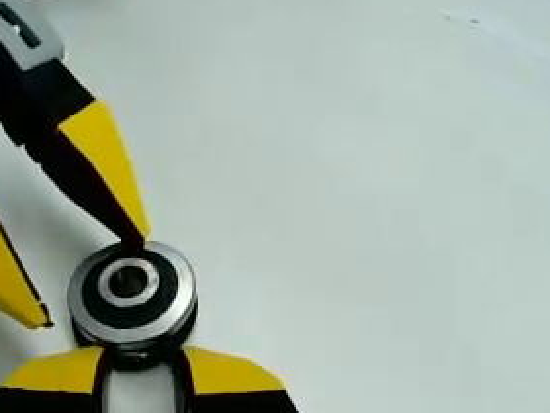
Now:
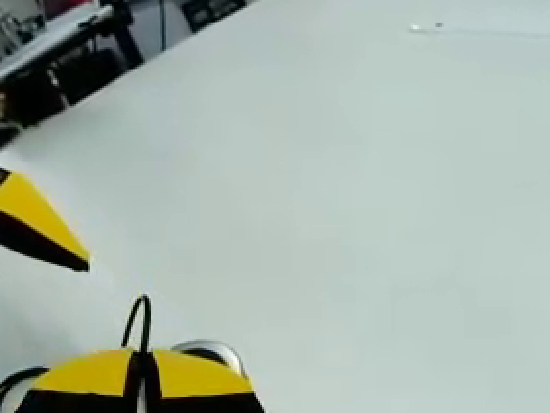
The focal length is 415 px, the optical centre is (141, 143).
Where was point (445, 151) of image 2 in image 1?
[464, 141]
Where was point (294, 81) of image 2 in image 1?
[321, 21]
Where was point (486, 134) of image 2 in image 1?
[507, 141]
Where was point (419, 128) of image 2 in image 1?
[443, 109]
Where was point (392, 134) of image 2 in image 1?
[414, 104]
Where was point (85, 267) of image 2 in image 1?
moved
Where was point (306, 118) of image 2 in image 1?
[327, 59]
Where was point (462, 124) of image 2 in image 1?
[486, 123]
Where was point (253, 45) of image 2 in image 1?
out of view
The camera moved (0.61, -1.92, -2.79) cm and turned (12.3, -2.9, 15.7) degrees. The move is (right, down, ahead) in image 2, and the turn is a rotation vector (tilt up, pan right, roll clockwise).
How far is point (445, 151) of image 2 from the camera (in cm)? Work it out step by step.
Match in image 1: (464, 141)
Lens distortion: too large to triangulate
Depth by eye ≈ 20.7 cm
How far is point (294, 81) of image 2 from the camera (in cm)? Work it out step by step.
Match in image 1: (321, 21)
Lens distortion: too large to triangulate
Depth by eye ≈ 38.8 cm
